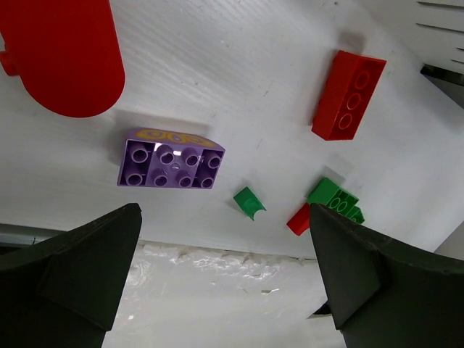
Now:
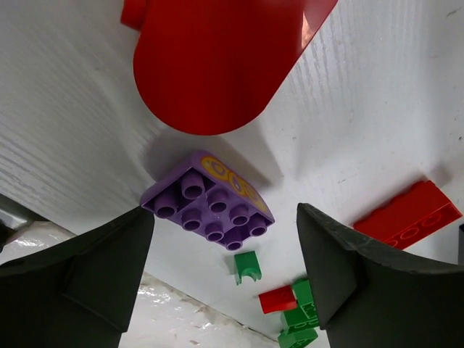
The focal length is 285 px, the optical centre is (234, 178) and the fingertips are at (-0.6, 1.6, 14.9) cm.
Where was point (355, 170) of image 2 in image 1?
[269, 79]
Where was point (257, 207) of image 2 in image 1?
[202, 146]
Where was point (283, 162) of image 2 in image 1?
[205, 105]
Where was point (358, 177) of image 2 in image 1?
[277, 83]
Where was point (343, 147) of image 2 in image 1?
[241, 68]
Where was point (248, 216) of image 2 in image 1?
[197, 154]
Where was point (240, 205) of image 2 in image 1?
[186, 149]
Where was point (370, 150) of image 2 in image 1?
[266, 57]
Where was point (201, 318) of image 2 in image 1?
[254, 266]
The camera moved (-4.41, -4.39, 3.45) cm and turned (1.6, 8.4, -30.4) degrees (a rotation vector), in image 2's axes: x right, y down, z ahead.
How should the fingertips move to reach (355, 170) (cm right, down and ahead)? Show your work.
Same point in image 1: (269, 79)
Lens distortion: small
Corrected for the turn = (269, 79) rotated by (-1.6, -8.4, 30.4) degrees = (271, 109)
Shift in x = 271 - 355 = -84 px
Pixels from centre = 271 - 234 = 37 px
Depth = (focal length * move right - pixels from centre * move ahead) / shift = (285 * (-4.41) - 37 * 3.45) / (-84) = (-1256.85 - 127.65) / (-84) = -1384.5 / (-84) = 16.5 cm
Right of the camera = (x - centre x) * depth / focal length = (355 - 234) * 16.5 / 285 = 7.0 cm
Down from the camera = (y - centre y) * depth / focal length = (170 - 178) * 16.5 / 285 = -0.5 cm
Offset = (right, down, depth) - fingertips = (7.0, -0.5, 16.5) - (-0.6, 1.6, 14.9) = (7.6, -2.1, 1.6) cm
Between the fingers? no
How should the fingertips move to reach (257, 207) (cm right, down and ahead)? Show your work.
Same point in image 1: (202, 146)
Lens distortion: small
Corrected for the turn = (202, 146) rotated by (-1.6, -8.4, 30.4) degrees = (180, 130)
Shift in x = 180 - 257 = -77 px
Pixels from centre = 180 - 234 = -54 px
Depth = (focal length * move right - pixels from centre * move ahead) / shift = (285 * (-4.41) - (-54) * 3.45) / (-77) = (-1256.85 - (-186.3)) / (-77) = -1070.55 / (-77) = 13.9 cm
Right of the camera = (x - centre x) * depth / focal length = (257 - 234) * 13.9 / 285 = 1.1 cm
Down from the camera = (y - centre y) * depth / focal length = (207 - 178) * 13.9 / 285 = 1.4 cm
Offset = (right, down, depth) - fingertips = (1.1, 1.4, 13.9) - (-0.6, 1.6, 14.9) = (1.7, -0.2, -1.0) cm
Between the fingers? yes
